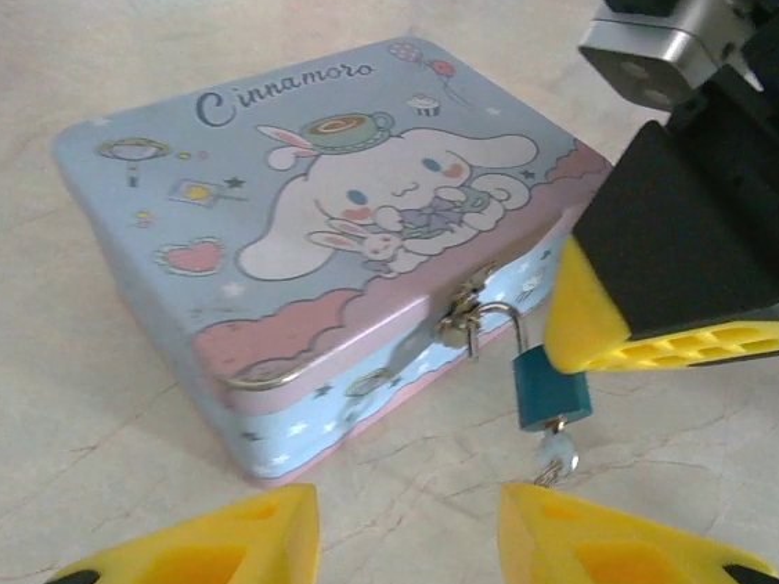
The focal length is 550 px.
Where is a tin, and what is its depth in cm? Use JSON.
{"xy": [177, 209], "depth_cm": 16.9}
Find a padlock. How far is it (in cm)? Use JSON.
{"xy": [551, 388], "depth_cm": 16.8}
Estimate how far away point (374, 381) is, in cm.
18.1
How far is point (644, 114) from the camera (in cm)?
39.9
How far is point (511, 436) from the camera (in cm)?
21.8
